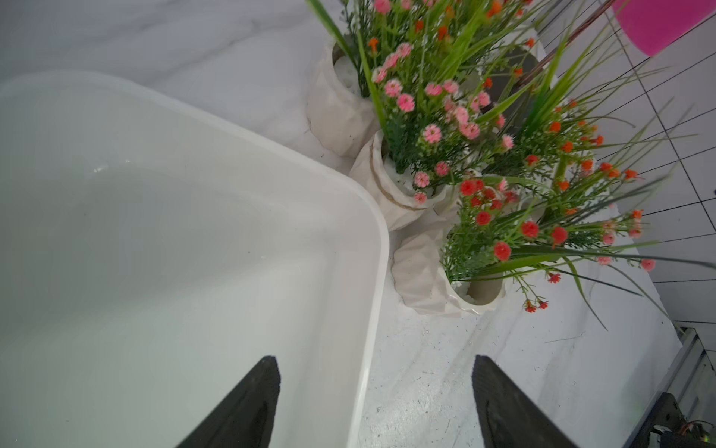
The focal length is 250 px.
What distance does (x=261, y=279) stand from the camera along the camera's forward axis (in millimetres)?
217

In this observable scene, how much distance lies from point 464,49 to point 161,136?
221 millimetres

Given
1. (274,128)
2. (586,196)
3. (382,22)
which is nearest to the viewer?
(382,22)

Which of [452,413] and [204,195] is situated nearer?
[204,195]

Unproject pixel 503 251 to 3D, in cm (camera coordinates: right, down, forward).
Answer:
(7.7, 1.4, 14.5)

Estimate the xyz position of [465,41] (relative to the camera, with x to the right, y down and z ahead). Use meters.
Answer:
(0.061, -0.108, 0.158)

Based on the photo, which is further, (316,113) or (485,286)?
(316,113)

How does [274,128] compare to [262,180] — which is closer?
[262,180]

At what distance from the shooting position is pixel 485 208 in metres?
0.17

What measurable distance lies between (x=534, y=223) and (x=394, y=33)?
0.468ft

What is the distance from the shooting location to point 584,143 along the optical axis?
0.21m

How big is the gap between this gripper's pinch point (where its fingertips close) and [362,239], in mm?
132

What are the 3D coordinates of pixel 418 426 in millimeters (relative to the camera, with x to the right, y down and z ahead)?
(48, 184, 244)

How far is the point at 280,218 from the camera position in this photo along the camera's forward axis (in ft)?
0.77

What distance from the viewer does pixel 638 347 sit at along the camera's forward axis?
42.5 centimetres

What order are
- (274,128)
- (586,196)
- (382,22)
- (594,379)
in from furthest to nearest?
1. (594,379)
2. (274,128)
3. (586,196)
4. (382,22)

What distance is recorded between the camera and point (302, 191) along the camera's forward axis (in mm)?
219

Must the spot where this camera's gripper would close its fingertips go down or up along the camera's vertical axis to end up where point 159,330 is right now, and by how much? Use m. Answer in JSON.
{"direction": "down", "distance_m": 0.022}

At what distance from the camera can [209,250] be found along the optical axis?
0.678 feet

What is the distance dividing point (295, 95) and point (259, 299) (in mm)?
202

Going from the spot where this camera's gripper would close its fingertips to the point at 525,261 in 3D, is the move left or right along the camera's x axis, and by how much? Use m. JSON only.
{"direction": "right", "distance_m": 0.102}

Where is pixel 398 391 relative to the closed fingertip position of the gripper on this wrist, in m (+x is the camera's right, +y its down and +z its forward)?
(0.028, 0.101, 0.148)

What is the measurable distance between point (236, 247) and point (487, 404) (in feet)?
0.68

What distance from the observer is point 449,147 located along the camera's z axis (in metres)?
0.17

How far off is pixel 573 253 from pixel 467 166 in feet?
0.28

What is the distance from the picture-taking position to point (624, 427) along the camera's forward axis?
14.32 inches

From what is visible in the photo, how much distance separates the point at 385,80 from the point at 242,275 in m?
0.18
